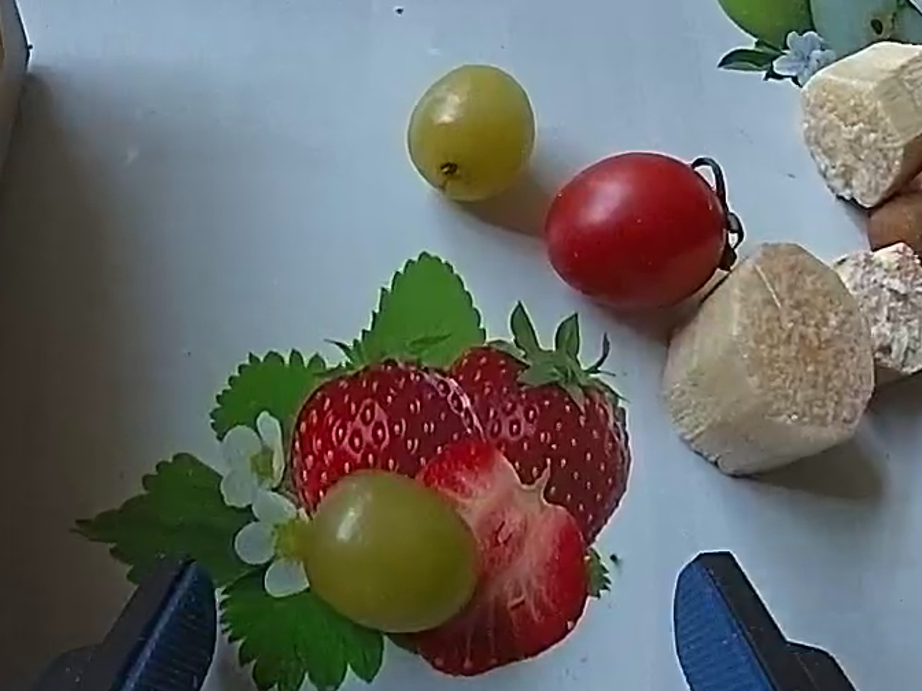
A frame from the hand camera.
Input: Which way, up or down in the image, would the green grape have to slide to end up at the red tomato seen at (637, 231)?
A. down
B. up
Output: B.
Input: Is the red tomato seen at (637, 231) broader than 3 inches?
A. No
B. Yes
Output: A.
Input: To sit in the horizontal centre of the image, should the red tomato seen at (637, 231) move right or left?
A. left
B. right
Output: A.
